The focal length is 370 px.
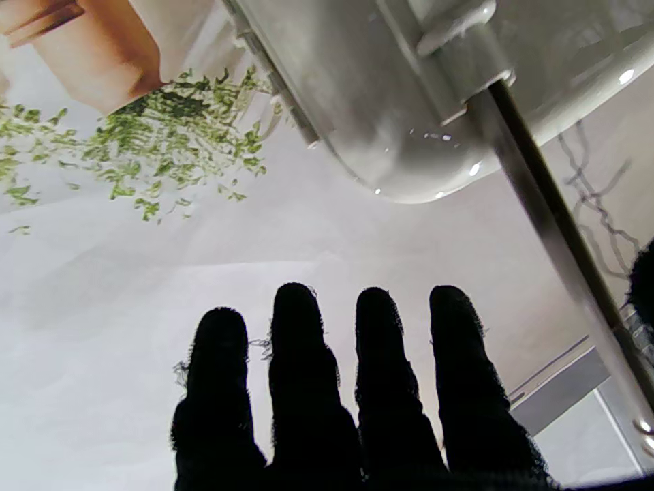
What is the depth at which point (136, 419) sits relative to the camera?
33.4 centimetres

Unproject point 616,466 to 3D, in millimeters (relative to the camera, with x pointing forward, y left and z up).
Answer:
(402, -345, -264)

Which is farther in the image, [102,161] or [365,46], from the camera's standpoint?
[102,161]

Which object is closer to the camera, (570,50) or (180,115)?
(570,50)

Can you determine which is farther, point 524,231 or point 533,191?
point 524,231

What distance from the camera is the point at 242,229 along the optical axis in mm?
354

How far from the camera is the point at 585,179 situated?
1.222 ft

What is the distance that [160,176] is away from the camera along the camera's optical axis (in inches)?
13.45

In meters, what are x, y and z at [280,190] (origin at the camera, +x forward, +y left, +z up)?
(0.353, 0.042, 0.051)

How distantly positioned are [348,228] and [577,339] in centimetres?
27.9

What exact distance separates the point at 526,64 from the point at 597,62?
33mm

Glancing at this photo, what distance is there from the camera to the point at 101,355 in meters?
0.332

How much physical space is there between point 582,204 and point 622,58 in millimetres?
282

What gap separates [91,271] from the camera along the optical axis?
1.102 ft

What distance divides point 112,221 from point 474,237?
33.3cm

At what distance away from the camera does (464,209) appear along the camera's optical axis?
1.174ft

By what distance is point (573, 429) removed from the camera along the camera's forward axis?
0.393 m

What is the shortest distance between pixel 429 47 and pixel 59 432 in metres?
0.388

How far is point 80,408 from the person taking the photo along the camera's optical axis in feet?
1.067

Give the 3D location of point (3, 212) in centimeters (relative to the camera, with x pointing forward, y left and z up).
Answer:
(32.6, 26.1, 2.7)

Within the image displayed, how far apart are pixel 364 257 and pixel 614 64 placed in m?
0.252
